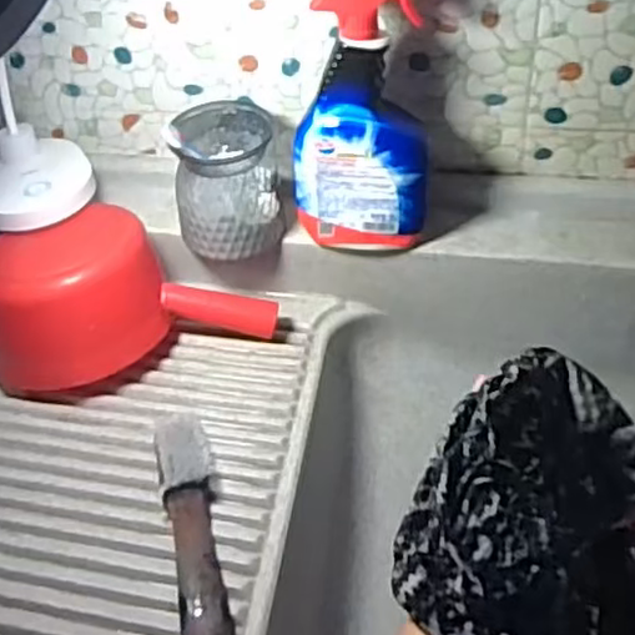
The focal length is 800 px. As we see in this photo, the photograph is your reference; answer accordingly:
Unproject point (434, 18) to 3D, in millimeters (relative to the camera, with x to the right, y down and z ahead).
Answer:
(107, -271, 694)

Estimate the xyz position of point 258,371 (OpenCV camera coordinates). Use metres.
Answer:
(-0.057, 0.044, 0.767)

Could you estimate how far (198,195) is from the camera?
2.406 ft

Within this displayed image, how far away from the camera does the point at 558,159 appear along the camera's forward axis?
78.5 cm

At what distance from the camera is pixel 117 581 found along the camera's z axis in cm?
61.0

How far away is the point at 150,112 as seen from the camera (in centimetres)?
81.3

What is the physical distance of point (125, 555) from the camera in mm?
623

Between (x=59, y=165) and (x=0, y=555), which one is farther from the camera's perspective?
(x=59, y=165)

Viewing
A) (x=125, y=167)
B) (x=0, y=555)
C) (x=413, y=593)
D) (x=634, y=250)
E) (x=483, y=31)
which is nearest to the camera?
(x=413, y=593)

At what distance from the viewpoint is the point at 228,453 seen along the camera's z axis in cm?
68.6

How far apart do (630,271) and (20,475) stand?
0.563 m

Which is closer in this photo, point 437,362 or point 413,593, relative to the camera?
point 413,593

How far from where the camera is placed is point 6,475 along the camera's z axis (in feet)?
2.217

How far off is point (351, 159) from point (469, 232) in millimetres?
150

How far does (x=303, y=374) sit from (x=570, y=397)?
0.257 m

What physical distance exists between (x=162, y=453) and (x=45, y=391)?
5.61 inches

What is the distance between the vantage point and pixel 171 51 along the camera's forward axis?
2.491 feet

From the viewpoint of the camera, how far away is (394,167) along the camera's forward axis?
71.5 cm

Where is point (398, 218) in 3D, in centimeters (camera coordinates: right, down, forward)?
(7.4, -9.5, 74.9)

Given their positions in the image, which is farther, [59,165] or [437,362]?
[437,362]

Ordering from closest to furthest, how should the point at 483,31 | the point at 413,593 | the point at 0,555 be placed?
1. the point at 413,593
2. the point at 0,555
3. the point at 483,31

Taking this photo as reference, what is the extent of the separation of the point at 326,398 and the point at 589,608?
252 millimetres

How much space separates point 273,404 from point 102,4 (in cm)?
41.3
